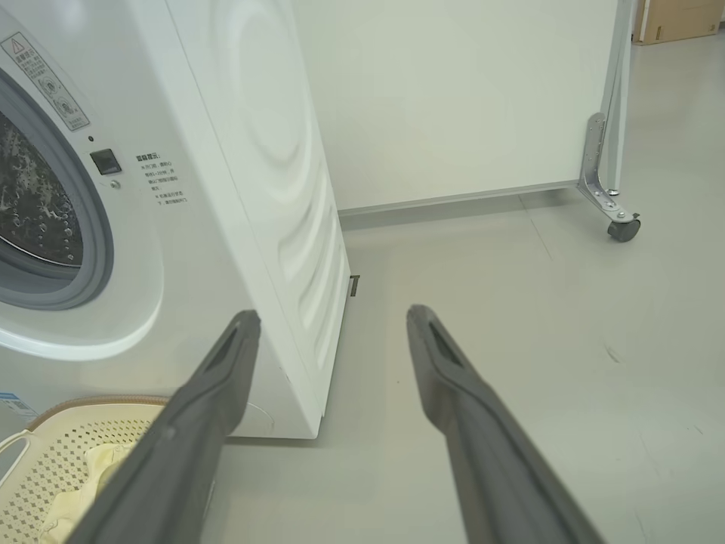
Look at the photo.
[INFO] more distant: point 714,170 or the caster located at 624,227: point 714,170
